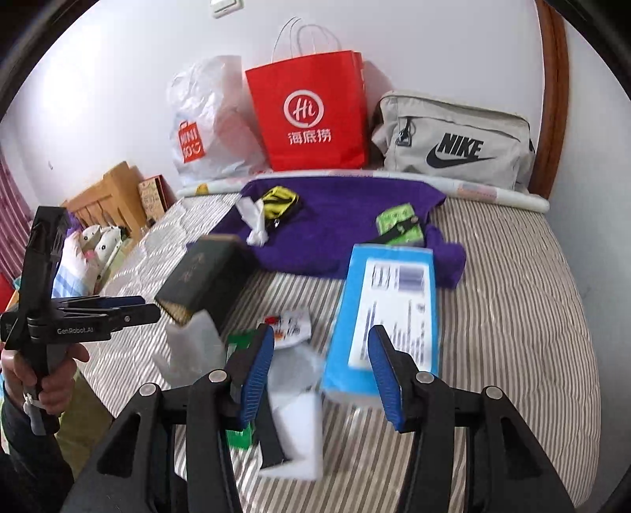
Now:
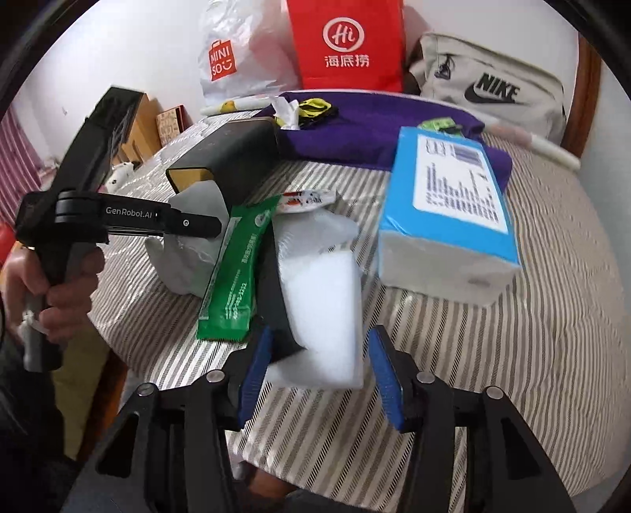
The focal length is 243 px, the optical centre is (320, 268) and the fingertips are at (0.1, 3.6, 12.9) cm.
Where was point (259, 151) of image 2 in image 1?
[230, 274]
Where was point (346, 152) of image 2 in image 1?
[308, 267]
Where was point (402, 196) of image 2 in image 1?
[341, 352]
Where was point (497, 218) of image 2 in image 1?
[423, 359]
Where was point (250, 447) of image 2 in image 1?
[253, 510]
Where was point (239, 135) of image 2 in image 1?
[210, 265]
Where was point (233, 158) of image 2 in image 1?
[209, 290]
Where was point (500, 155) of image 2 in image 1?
[451, 249]
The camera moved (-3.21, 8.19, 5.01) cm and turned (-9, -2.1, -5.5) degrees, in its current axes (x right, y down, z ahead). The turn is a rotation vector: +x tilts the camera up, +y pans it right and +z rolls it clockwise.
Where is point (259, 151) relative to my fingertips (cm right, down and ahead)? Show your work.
In image 1: (230, 274)
Lens distortion: too large to triangulate
Estimated depth ≈ 24.1 cm
Right of the camera ≈ -6.7 cm
Down from the camera ≈ -12.9 cm
Offset = (right, down, depth) − fingertips = (-6.7, -12.9, 24.1) − (0.1, 3.6, 12.9) = (-6.8, -16.5, 11.2) cm
Between the fingers? no
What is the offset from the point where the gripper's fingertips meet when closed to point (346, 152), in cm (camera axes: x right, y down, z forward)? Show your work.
In image 1: (308, 267)
Lens distortion: too large to triangulate
Estimated depth ≈ 25.3 cm
Right of the camera ≈ 3.0 cm
Down from the camera ≈ -13.2 cm
Offset = (right, down, depth) − fingertips = (3.0, -13.2, 25.3) − (0.1, 3.6, 12.9) = (2.9, -16.8, 12.4) cm
Between the fingers? no
